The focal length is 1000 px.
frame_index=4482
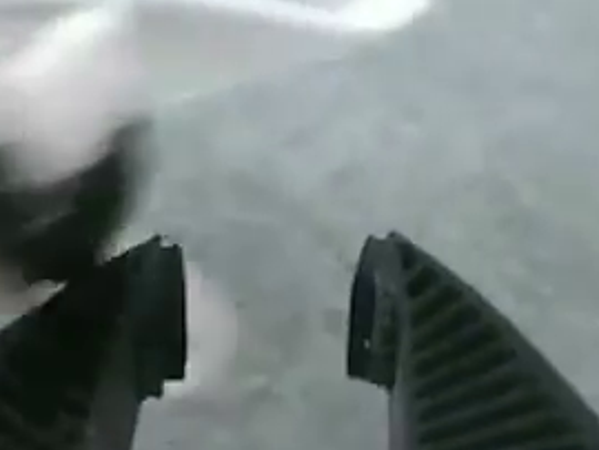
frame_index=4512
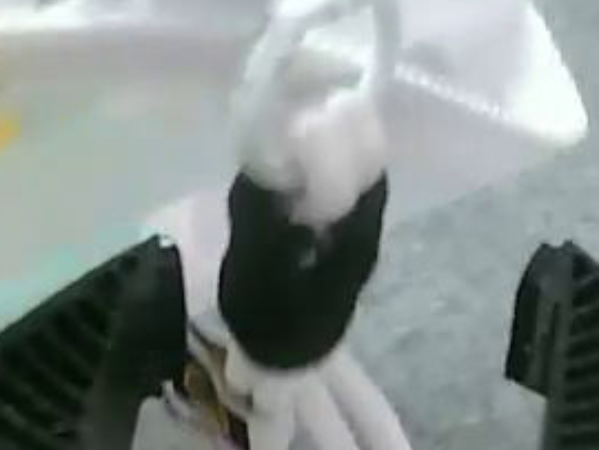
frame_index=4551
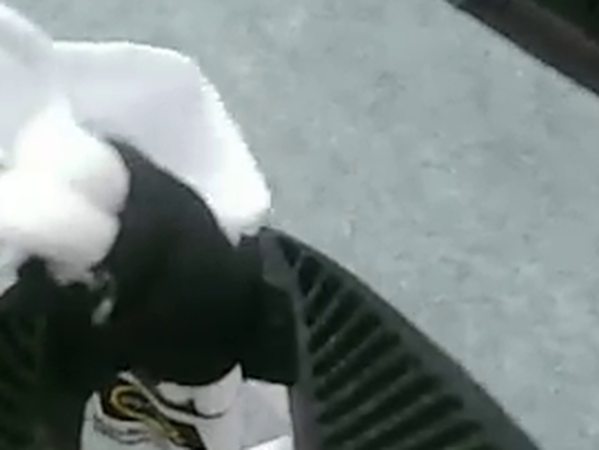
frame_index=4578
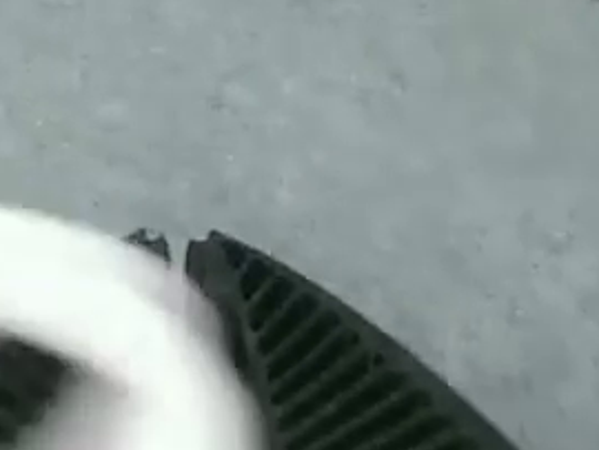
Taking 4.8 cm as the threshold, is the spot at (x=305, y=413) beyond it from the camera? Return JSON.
{"answer": true}

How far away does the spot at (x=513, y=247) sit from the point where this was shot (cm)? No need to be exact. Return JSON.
{"answer_cm": 38}

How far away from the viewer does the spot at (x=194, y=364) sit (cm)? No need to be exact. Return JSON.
{"answer_cm": 12}

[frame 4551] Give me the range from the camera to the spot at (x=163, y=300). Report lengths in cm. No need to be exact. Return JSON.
{"answer_cm": 12}

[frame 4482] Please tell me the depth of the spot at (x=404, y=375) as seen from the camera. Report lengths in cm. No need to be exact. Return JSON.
{"answer_cm": 11}

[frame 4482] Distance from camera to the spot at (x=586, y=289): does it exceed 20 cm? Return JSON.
{"answer": true}

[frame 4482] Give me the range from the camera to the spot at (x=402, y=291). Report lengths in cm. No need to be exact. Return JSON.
{"answer_cm": 12}

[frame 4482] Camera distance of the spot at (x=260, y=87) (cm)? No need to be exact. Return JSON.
{"answer_cm": 35}

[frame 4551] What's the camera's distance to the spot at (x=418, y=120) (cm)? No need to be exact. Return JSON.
{"answer_cm": 44}

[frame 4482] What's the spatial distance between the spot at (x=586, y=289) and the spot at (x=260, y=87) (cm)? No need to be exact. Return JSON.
{"answer_cm": 13}

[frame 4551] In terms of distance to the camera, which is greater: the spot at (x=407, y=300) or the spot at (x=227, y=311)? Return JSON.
{"answer": "spot at (x=407, y=300)"}

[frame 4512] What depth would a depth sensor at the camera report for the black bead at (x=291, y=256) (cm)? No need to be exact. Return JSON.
{"answer_cm": 12}

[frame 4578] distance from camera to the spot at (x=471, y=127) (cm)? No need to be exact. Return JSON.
{"answer_cm": 40}

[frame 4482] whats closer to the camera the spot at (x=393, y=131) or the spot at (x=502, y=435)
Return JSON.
{"answer": "spot at (x=502, y=435)"}

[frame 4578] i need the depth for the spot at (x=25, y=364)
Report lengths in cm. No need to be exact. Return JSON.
{"answer_cm": 11}

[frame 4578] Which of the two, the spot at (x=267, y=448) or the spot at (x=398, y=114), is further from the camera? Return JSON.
{"answer": "spot at (x=398, y=114)"}

